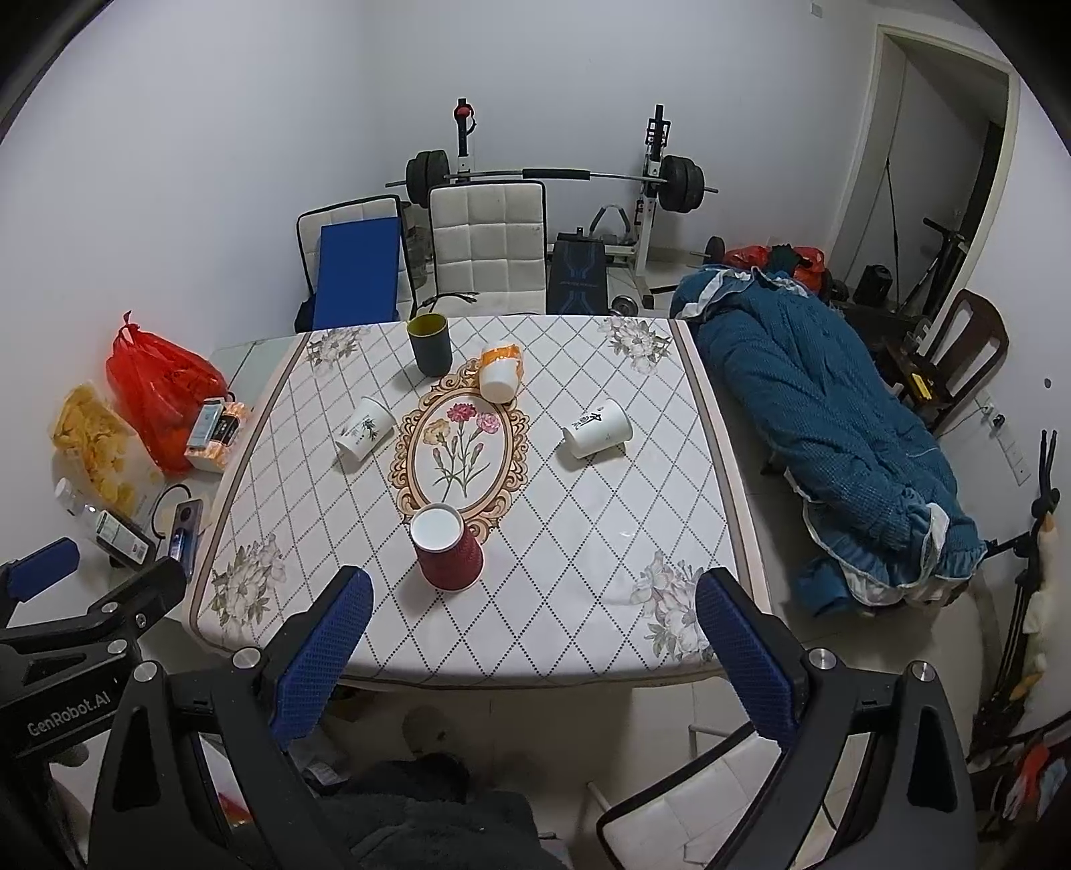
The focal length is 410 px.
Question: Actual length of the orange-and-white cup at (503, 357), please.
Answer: 0.106 m

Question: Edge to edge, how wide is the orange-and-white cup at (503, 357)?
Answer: 0.073 m

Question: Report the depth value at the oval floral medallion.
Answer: 0.657 m

